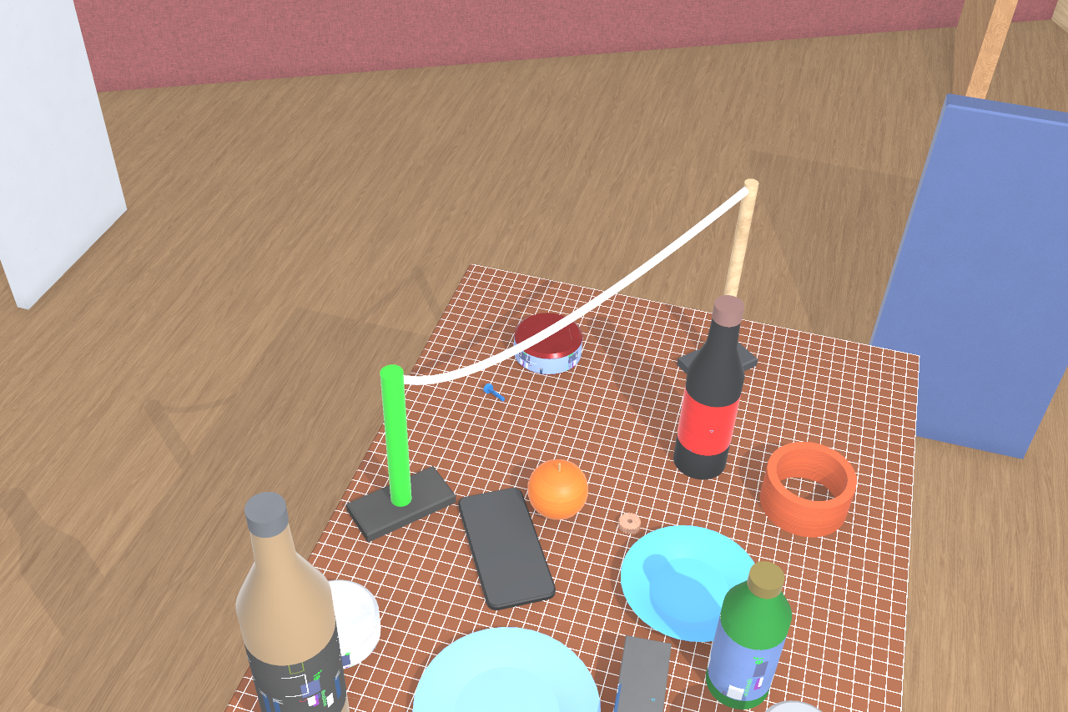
the bottle located at x=288, y=619–the plate located at x=682, y=579 distance (cm):
45
the bottle located at x=288, y=619 observed depth (cm):
87
direct distance the gear located at x=629, y=523–the spot at x=686, y=373 (cm):
26
nearest pick (the spot at x=1002, y=452, the plate located at x=682, y=579):
plate located at x=682, y=579
depth reading for the gear located at x=629, y=523 (cm):
120
the spot at x=567, y=666 distance from viewpoint (cm):
107
larger camera distance the spot at x=775, y=368 or the spot at x=136, y=68:
spot at x=136, y=68
estimated 3D distance, the spot at x=627, y=657 to the spot at x=1002, y=452 (cm):
178
